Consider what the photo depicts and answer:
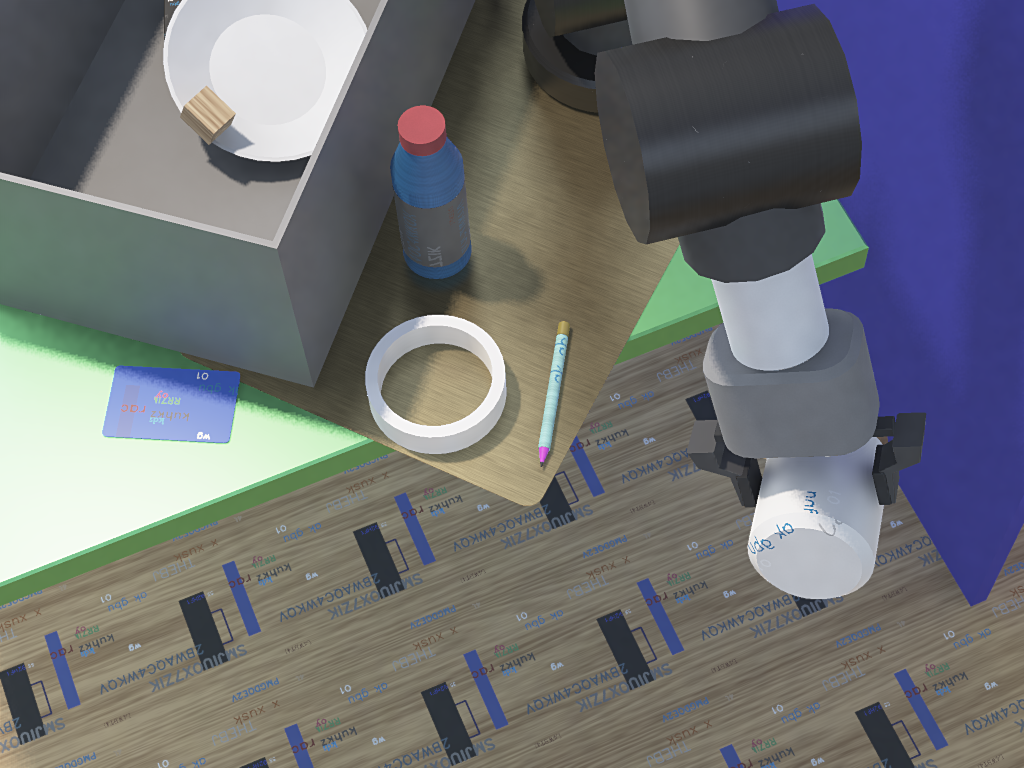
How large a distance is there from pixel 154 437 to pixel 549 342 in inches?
10.67

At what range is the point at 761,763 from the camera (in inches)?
79.80

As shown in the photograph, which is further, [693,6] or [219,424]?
[219,424]

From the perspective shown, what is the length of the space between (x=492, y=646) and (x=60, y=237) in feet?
3.403

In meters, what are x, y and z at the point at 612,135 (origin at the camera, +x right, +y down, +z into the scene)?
(0.050, -0.123, 0.925)

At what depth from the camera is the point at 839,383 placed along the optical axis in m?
0.976

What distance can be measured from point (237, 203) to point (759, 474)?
451 millimetres

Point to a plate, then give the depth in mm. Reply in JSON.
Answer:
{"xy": [264, 67], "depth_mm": 1346}

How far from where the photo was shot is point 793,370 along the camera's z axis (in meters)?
0.980

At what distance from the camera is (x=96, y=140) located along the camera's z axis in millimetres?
1355

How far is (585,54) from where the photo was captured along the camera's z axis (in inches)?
52.62

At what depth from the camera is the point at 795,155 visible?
87.5cm

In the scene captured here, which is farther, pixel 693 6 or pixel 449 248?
pixel 449 248

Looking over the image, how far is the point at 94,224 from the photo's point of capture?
1148mm

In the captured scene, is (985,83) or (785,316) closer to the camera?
(785,316)

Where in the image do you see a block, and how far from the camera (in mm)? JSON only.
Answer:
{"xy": [207, 115], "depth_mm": 1291}

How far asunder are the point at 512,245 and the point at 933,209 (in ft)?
2.131

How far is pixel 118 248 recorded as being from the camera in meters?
1.166

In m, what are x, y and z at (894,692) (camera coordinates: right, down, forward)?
(0.422, 0.341, 2.060)
